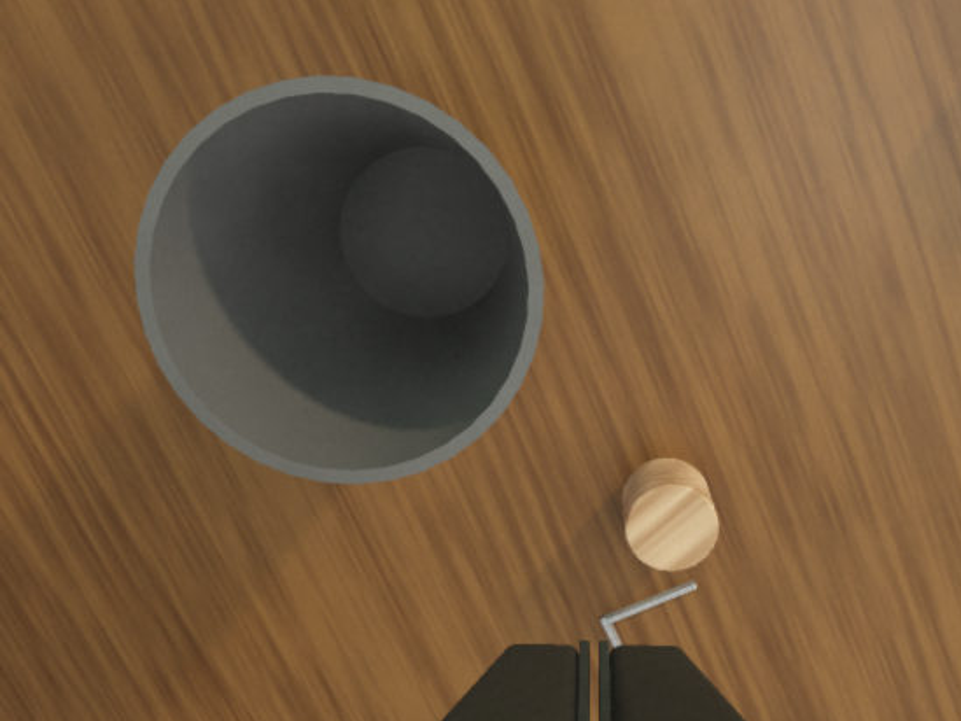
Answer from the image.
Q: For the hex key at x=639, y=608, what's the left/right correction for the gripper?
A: Right: 1.6 cm
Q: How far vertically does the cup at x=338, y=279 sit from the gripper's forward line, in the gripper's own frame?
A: Up: 1.9 cm
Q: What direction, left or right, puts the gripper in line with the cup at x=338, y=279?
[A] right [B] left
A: [B] left
